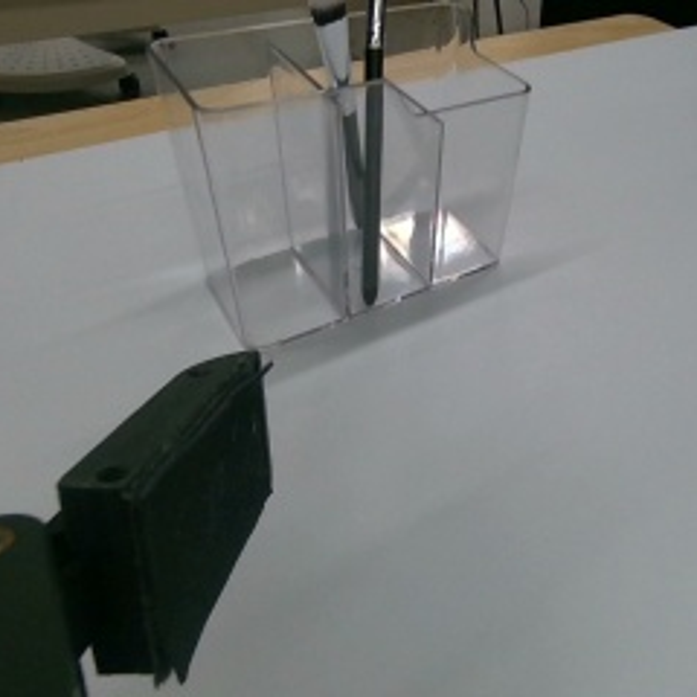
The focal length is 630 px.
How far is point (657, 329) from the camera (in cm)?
28.0
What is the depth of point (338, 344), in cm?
25.9
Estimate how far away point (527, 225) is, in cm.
33.0
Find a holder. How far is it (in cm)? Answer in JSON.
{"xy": [265, 123], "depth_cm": 19.2}
